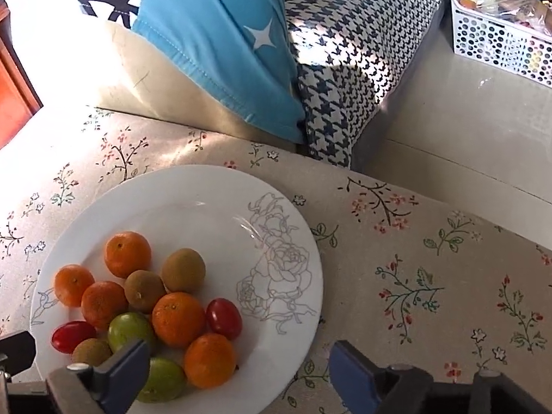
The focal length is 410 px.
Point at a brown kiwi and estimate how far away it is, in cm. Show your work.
Location: (145, 288)
Endpoints: (130, 305), (155, 273)
Size in the image = √((155 − 130)² + (305 − 273)²) = 41 px
Actual size ≈ 2.5 cm
Distance = focal length × actual size ÷ size in the image = 410 × 2.5 ÷ 41 = 25.0 cm
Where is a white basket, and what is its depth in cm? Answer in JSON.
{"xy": [510, 47], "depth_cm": 76.4}
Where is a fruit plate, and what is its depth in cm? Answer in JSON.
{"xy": [253, 241], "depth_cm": 27.0}
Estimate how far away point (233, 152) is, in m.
0.316
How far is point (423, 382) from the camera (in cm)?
8.2
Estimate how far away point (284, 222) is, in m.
0.263
